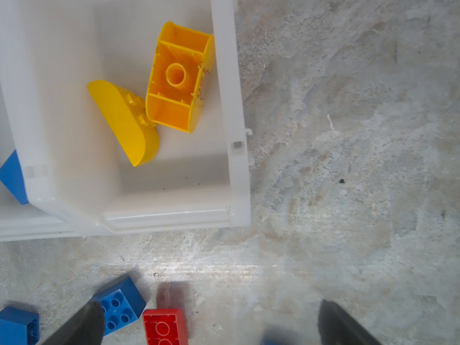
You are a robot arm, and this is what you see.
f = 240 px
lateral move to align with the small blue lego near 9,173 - left 15.7 centimetres
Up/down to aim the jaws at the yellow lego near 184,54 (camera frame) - up
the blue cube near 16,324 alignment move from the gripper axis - left 19.5 centimetres, then down 14.9 centimetres
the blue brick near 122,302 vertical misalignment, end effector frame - down 10.7 centimetres
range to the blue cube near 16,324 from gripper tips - 26.4 centimetres
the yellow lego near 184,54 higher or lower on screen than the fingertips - higher
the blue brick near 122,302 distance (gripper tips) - 15.9 centimetres
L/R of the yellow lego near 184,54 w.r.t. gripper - left
